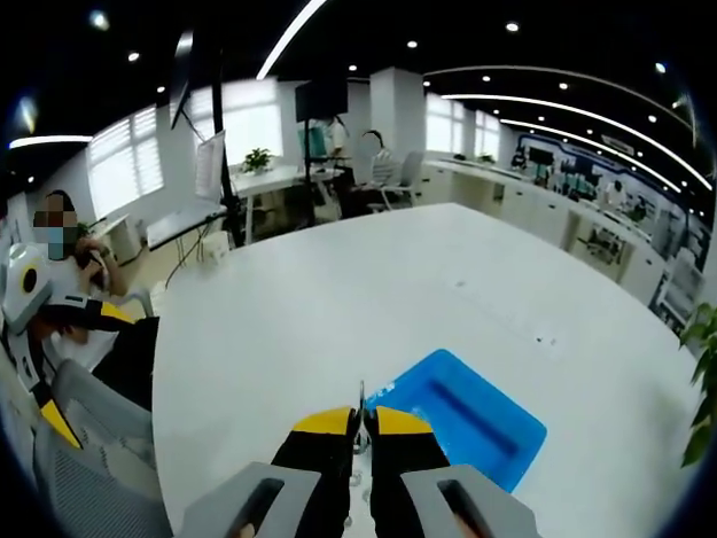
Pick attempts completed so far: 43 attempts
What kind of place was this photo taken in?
An office-like room
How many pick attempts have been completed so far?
43 attempts
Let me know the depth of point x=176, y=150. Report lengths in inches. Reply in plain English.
The depth of point x=176, y=150 is 106.5 in.
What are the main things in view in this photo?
A gripper, a blue tray, a large white table, chairs, people, plants, and monitors are in view.
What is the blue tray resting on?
The white table
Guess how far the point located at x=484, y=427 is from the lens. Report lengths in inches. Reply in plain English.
From the lens, the point located at x=484, y=427 is about 8.1 in away.
